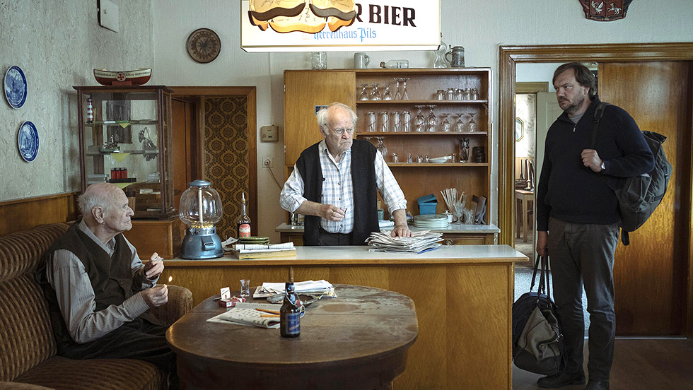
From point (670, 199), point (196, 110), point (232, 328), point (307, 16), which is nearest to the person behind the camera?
point (232, 328)

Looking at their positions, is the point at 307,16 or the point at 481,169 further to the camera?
the point at 481,169

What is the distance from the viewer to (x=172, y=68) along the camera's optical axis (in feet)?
16.3

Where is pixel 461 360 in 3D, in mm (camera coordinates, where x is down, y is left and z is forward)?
(806, -559, 2906)

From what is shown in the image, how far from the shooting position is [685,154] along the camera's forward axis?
4.71 meters

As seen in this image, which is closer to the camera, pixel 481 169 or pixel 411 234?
pixel 411 234

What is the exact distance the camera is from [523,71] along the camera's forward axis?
24.3 ft

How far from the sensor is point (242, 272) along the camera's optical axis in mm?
2924

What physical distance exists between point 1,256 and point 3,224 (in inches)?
20.6

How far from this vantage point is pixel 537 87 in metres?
7.41

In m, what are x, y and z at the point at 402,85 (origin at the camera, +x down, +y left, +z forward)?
(-0.90, -0.46, 4.92)

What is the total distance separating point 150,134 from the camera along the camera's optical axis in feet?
11.8

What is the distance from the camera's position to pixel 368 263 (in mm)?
2883

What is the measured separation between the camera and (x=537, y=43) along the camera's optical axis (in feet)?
15.9

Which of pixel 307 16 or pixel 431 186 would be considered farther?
pixel 431 186

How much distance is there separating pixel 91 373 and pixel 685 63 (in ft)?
15.6

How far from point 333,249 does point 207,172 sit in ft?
15.5

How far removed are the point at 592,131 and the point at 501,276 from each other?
93cm

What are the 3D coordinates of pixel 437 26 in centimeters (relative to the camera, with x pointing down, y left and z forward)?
(-82, -44, 289)

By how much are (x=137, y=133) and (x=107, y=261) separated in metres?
1.31

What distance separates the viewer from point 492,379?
2.90 meters

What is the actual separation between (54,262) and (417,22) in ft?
6.34

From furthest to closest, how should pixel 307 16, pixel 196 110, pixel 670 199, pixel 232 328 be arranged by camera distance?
pixel 196 110 > pixel 670 199 > pixel 307 16 > pixel 232 328
